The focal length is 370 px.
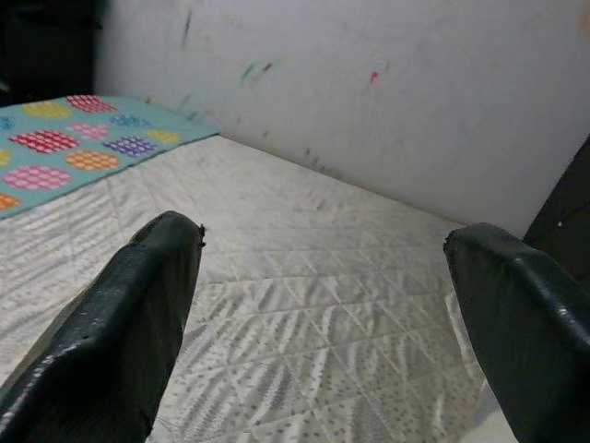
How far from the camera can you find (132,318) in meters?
0.061

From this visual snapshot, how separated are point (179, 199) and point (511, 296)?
953 millimetres

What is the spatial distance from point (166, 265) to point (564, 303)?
71mm

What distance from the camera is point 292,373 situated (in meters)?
0.589

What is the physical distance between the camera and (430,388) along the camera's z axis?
64.8cm

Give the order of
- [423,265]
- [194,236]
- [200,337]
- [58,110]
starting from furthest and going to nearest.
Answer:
1. [58,110]
2. [423,265]
3. [200,337]
4. [194,236]

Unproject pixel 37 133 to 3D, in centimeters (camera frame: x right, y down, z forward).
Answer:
(-72.9, -24.3, 107.0)

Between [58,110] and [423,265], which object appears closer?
[423,265]

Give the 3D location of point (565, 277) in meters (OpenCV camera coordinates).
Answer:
(0.049, 0.011, 0.069)

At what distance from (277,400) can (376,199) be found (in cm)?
92.8

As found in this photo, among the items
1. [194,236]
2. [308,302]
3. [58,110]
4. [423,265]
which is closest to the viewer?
[194,236]

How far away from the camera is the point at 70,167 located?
96.0 cm

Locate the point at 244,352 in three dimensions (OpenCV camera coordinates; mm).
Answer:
(-79, 210, 599)

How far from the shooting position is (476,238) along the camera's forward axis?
0.090m

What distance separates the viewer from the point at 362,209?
1.240 m

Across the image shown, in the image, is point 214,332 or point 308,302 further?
point 308,302

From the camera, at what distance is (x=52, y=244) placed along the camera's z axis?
27.39 inches

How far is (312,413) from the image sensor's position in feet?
1.762

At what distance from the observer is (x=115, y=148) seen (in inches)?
44.11

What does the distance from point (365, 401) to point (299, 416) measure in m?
0.118

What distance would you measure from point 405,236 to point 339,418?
69.4 cm

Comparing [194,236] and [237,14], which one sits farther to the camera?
[237,14]

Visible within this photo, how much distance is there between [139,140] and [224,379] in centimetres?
91.2
